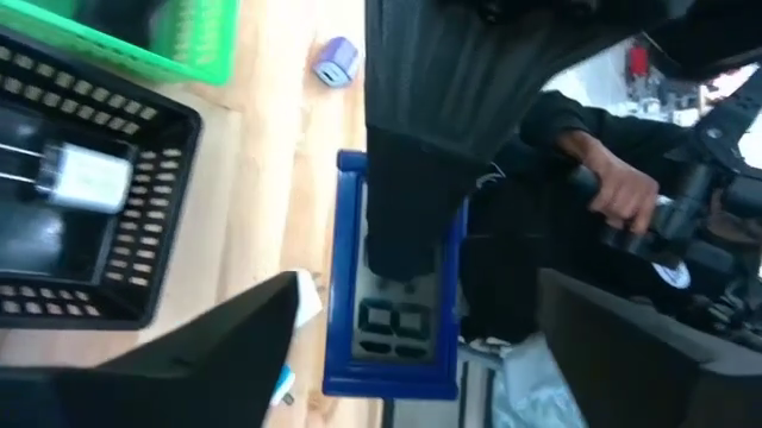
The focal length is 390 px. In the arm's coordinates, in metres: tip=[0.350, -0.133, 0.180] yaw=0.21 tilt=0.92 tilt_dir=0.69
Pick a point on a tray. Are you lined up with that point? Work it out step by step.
Tray: at (161, 214)
Where the gripper would land if it went straight down: (164, 256)
Gap right in the image ≈ -0.015 m
Gap up in the image ≈ 0.024 m
Image right, in the arm's axes = (cos(yaw), sin(yaw)) = (cos(0.21), sin(0.21)) = (0.978, 0.208)
Image up, in the arm's axes = (-sin(yaw), cos(yaw)) = (-0.208, 0.978)
Move = gap right · image right + gap up · image up = -0.015 · (0.978, 0.208) + 0.024 · (-0.208, 0.978) = (-0.020, 0.020) m
Target = tip + move = (0.350, -0.133) + (-0.020, 0.020) = (0.330, -0.113) m
Distance to move = √((-0.020)² + 0.020²) = 0.028 m
Lined up (within 0.02 m)? 0.028 ≥ 0.02, so no
